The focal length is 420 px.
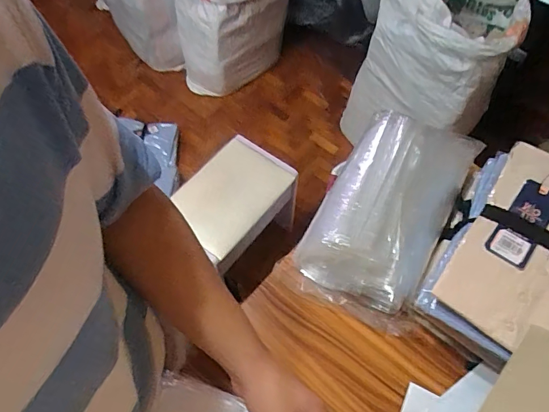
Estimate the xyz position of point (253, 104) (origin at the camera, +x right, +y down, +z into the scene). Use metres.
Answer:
(-0.088, -0.428, 1.783)

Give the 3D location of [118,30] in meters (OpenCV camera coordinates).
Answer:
(-0.672, -0.758, 1.859)

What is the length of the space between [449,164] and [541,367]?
0.29 meters

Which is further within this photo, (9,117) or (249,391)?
(249,391)

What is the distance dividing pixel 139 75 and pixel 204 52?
0.41 m

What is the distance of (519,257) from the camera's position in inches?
17.60

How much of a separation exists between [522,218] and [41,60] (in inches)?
19.05

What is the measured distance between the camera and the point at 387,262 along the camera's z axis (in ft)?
1.69

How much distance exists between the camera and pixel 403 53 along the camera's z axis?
1.21 metres

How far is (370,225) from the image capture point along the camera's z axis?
1.705 feet

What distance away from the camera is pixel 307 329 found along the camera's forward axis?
563mm

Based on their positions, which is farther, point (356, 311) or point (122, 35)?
point (122, 35)

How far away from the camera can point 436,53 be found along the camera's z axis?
43.87 inches

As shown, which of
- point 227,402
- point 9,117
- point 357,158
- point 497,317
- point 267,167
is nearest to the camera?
point 9,117

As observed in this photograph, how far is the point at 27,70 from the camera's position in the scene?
242mm

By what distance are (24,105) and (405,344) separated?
495mm

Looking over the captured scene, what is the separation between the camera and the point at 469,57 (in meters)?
1.10

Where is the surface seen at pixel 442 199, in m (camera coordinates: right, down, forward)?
(0.234, -0.009, 0.573)

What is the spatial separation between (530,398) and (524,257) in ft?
0.47

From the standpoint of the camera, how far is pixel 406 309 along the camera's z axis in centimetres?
56.1

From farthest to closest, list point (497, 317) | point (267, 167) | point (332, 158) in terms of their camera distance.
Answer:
point (332, 158)
point (267, 167)
point (497, 317)

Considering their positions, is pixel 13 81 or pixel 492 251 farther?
pixel 492 251

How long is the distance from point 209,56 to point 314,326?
130.0cm
